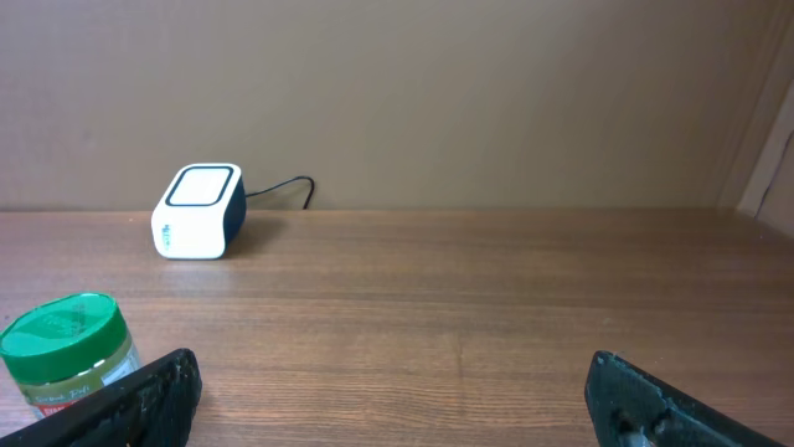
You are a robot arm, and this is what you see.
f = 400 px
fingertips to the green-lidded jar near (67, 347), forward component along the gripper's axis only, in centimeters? 12cm.
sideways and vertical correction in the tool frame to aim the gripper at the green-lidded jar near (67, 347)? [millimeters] The gripper should go 205mm left and 104mm down.
